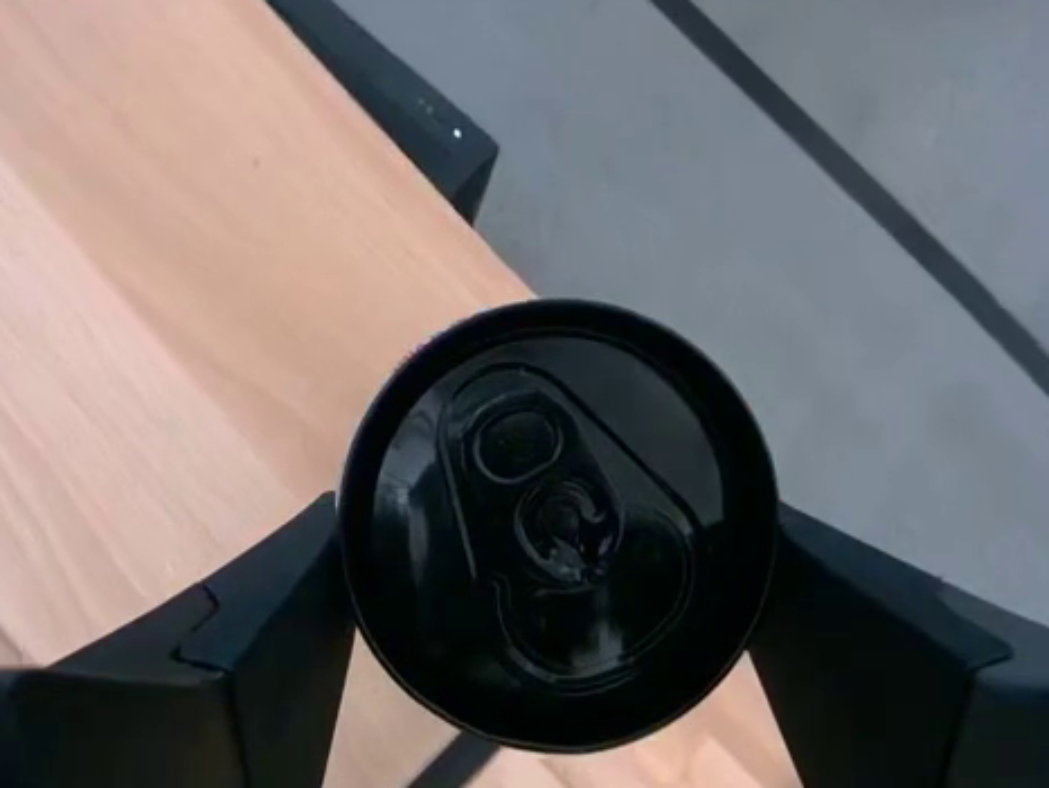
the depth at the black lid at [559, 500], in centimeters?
Close to 9.0 cm.
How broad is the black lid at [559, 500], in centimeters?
Somewhere near 5.4 cm.
